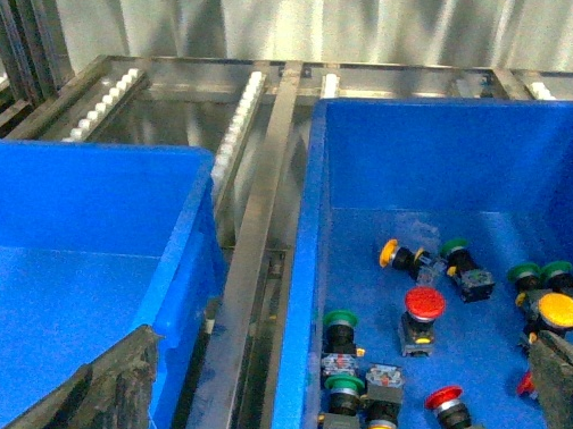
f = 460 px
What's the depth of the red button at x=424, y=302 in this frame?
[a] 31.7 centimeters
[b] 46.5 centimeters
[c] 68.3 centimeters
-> b
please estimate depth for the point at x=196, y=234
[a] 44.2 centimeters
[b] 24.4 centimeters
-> a
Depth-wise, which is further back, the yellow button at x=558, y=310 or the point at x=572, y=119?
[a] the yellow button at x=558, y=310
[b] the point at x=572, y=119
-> b
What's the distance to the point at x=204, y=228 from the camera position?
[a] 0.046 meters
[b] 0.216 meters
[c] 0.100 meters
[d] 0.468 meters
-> d
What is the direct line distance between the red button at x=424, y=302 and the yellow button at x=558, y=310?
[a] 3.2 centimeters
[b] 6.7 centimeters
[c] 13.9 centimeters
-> c
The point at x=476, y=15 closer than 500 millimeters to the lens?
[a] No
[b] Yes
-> a
